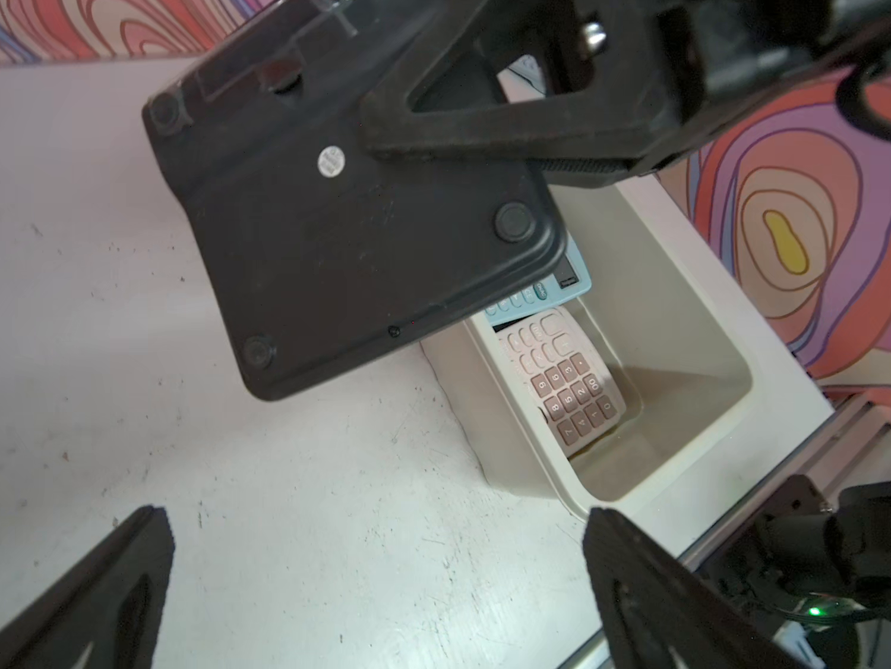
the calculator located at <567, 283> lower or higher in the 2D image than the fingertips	higher
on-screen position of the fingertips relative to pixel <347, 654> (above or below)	above
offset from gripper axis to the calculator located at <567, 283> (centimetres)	16 right, 7 down
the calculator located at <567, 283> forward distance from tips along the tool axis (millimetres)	289
